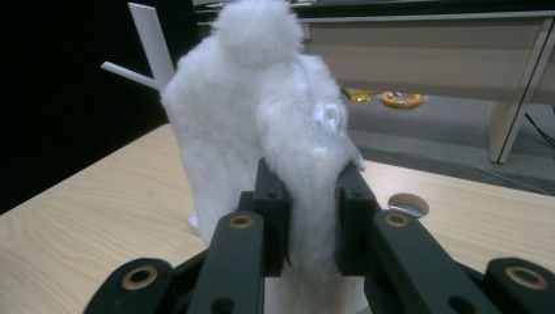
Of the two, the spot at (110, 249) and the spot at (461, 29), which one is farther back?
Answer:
The spot at (461, 29)
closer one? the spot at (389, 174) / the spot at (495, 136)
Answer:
The spot at (389, 174)
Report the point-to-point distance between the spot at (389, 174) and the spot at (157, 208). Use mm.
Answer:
346 millimetres
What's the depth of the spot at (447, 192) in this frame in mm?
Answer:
383 millimetres
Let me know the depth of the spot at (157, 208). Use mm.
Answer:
412 millimetres
